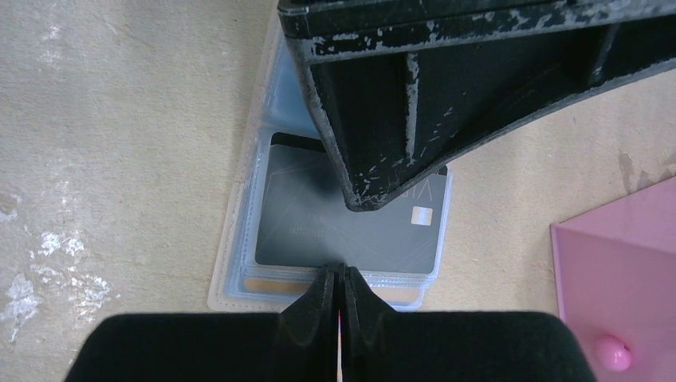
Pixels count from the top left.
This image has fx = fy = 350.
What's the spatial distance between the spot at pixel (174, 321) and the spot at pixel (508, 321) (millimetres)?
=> 33
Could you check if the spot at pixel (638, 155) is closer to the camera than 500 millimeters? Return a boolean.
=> true
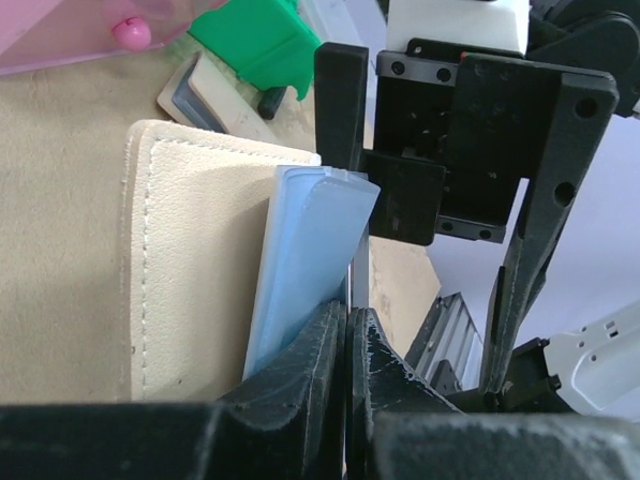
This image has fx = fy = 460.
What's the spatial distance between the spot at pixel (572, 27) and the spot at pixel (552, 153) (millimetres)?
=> 97
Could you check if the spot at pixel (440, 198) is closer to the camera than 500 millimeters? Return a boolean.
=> true
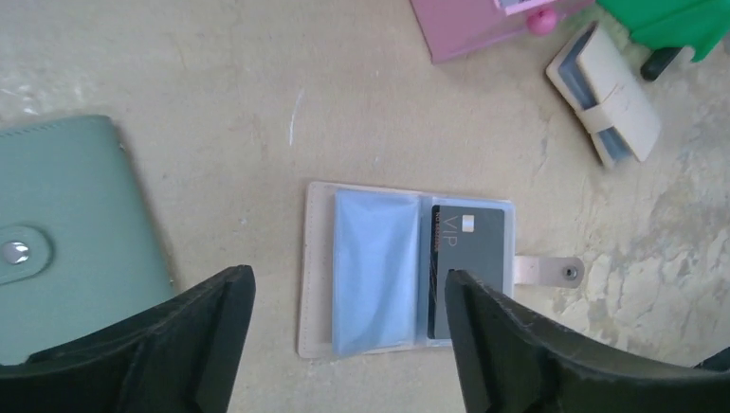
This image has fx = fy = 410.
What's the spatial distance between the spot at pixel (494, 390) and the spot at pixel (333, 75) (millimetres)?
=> 216
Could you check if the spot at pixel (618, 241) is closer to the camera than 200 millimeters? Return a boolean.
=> false
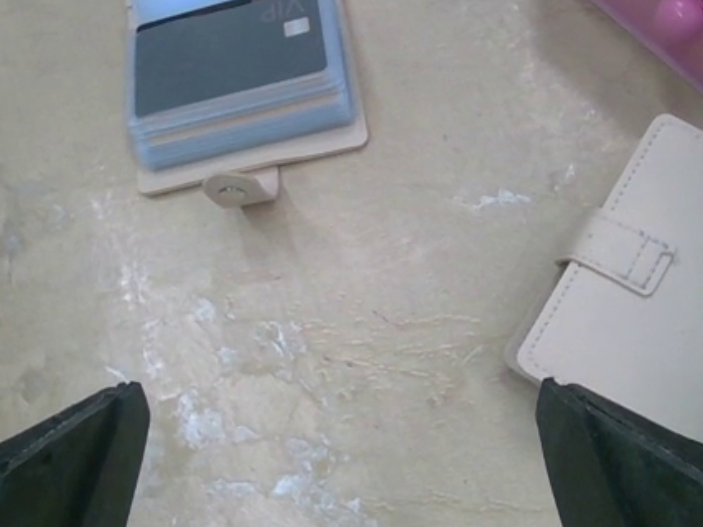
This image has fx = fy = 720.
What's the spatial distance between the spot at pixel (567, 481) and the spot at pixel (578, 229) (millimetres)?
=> 136
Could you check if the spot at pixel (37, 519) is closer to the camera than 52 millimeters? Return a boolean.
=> false
